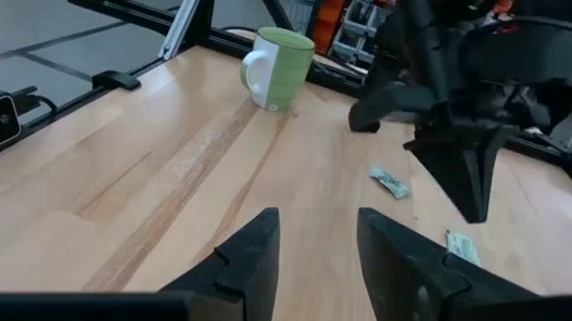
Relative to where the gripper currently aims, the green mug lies 1 inch left and 0 inches up.
